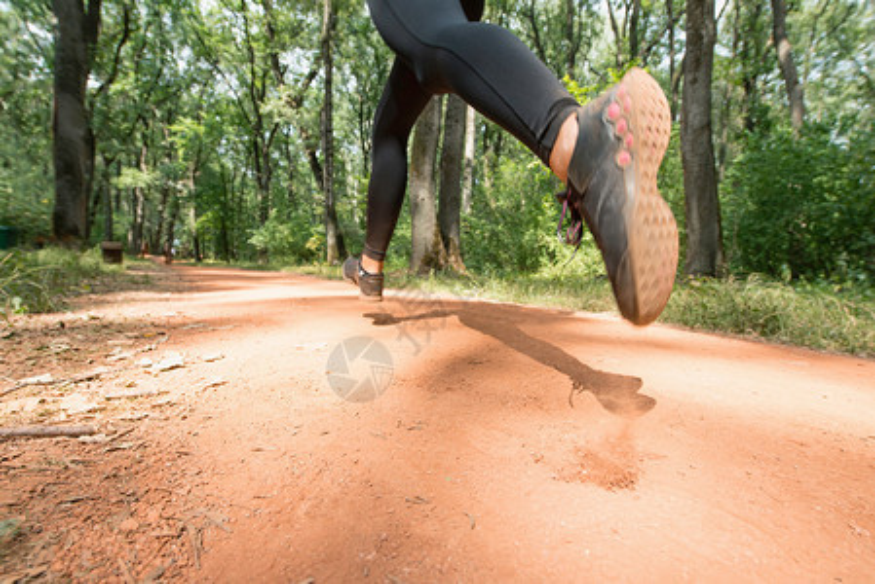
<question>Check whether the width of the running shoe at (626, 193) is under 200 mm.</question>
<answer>yes</answer>
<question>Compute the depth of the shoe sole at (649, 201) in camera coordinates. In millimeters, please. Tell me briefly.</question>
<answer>The camera is 476 mm from the shoe sole at (649, 201).</answer>
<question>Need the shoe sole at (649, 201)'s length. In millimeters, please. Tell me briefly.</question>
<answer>It comes to about 255 mm.</answer>
